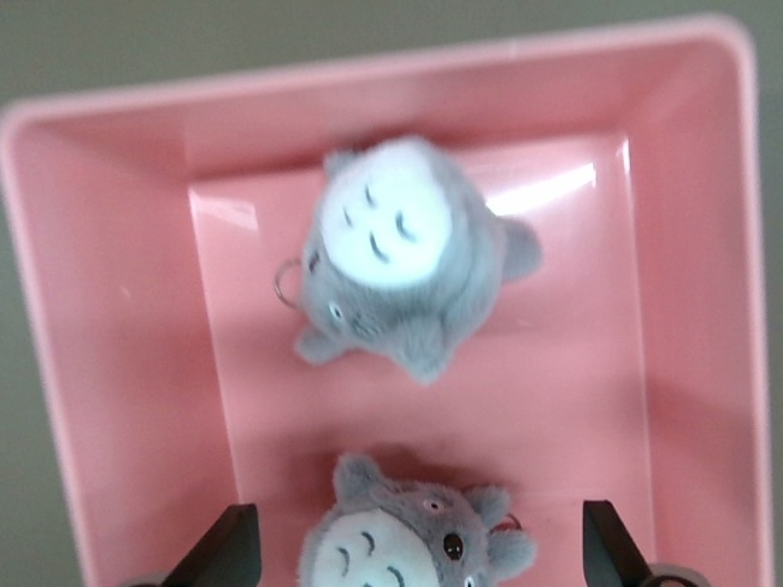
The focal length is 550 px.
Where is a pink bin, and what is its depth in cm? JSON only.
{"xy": [610, 382], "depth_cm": 27.7}
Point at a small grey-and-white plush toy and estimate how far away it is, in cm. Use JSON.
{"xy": [404, 565], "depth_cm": 22.7}
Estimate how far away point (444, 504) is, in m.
0.257
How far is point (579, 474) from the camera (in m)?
0.284
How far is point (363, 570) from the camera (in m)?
0.228
